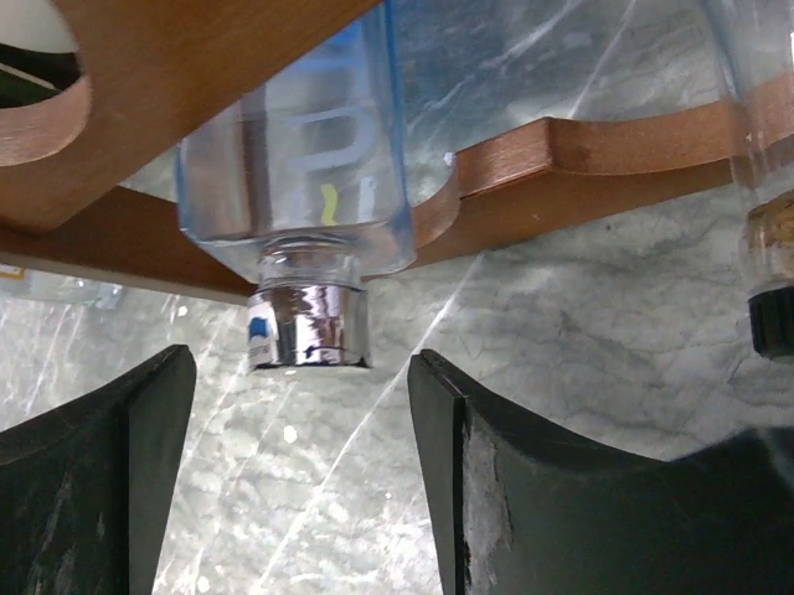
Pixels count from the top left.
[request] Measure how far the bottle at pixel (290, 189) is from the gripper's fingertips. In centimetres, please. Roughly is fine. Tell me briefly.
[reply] Approximately 5 cm.
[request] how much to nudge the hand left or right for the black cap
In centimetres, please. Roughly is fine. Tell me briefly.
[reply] It's 8 cm to the right.
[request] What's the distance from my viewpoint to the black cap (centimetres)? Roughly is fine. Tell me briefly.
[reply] Somewhere near 8 cm.
